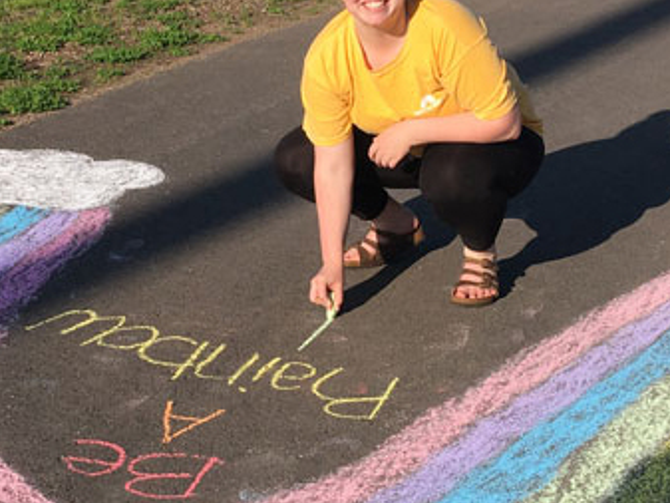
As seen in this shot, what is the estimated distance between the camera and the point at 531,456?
13.3ft

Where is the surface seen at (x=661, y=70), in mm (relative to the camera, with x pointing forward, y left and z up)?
(8371, -1930, 1063)

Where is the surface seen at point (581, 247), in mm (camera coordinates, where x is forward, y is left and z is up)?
(5612, -994, 11)

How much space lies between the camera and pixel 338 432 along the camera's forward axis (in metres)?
4.11

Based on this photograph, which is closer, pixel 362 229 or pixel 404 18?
pixel 404 18

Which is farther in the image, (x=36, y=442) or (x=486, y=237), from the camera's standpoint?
(x=486, y=237)

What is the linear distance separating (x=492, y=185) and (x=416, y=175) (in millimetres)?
398

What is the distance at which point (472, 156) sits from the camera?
4.75 meters

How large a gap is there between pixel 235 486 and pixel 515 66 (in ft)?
16.8

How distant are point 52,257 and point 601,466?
2336 mm

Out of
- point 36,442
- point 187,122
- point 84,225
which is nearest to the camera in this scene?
point 36,442

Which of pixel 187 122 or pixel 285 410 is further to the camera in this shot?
pixel 187 122

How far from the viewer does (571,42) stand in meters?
8.95

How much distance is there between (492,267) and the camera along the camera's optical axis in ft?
16.5

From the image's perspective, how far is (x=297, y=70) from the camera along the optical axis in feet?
26.2

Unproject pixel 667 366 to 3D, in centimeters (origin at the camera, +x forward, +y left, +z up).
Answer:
(464, -111, -39)

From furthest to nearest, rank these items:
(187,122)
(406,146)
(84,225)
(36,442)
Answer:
(187,122), (84,225), (406,146), (36,442)

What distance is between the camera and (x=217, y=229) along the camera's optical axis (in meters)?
5.62

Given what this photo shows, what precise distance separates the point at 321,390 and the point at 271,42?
4.57m

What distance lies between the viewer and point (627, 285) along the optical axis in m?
5.28

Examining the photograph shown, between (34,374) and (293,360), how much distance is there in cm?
85

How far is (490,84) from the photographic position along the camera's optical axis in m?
4.61

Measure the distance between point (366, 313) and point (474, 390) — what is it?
0.65 meters
